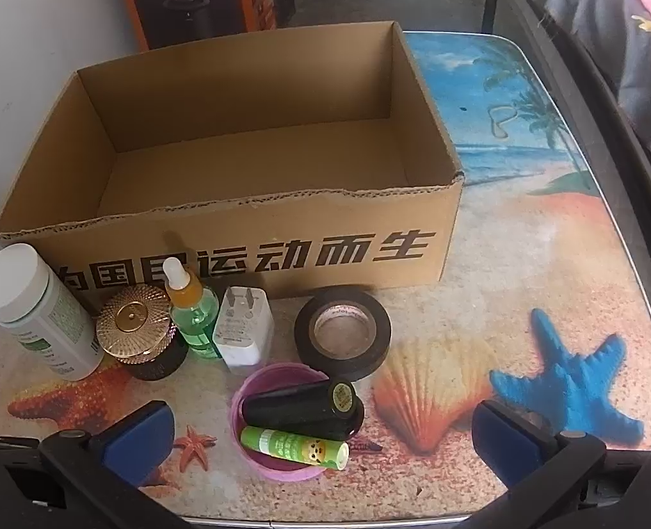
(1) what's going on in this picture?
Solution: a gripper is reaching over a beach-themed table that has an open cardboard box and a bunch of small items on it, like bottles, a charger and a roll of tape.
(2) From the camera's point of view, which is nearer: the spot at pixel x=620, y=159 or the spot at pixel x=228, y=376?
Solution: the spot at pixel x=228, y=376
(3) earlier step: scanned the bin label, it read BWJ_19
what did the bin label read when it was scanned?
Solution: BWJ_19
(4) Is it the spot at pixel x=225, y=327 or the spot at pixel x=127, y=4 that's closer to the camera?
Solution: the spot at pixel x=225, y=327
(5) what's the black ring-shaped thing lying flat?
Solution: it's a roll of black tape.
